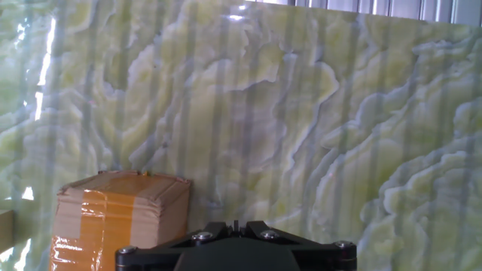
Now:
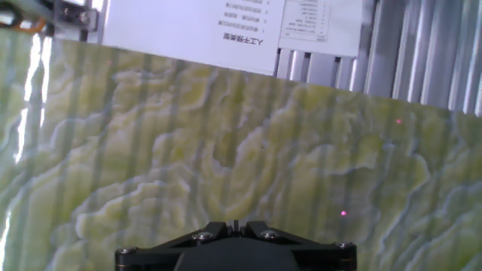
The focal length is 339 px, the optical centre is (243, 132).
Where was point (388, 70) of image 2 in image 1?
out of view
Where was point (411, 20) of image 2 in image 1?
out of view
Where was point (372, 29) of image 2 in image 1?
out of view
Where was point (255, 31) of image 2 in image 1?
out of view
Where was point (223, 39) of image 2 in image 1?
out of view
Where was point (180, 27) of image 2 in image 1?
out of view
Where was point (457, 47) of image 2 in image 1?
out of view
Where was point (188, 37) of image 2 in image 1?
out of view
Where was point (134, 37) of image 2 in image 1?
out of view
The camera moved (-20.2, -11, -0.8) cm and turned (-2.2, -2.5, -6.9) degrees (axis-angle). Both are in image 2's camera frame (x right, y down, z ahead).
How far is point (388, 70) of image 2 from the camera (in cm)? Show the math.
Match in image 1: out of view, so can't triangulate
Depth by eye ~ 41.3 cm
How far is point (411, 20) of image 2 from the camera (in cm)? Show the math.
Match in image 1: out of view, so can't triangulate
Depth by eye ~ 40.9 cm
